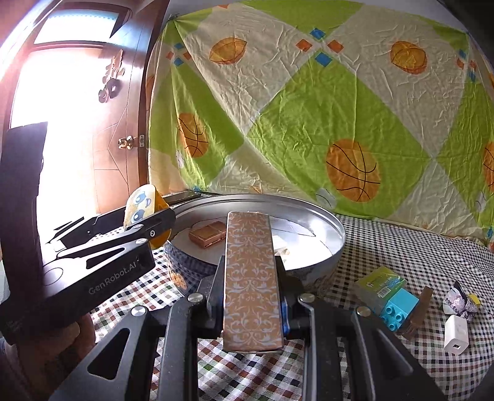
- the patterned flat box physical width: 1.0 in
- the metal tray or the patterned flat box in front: The patterned flat box
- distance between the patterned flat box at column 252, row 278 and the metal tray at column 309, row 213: 11.3 in
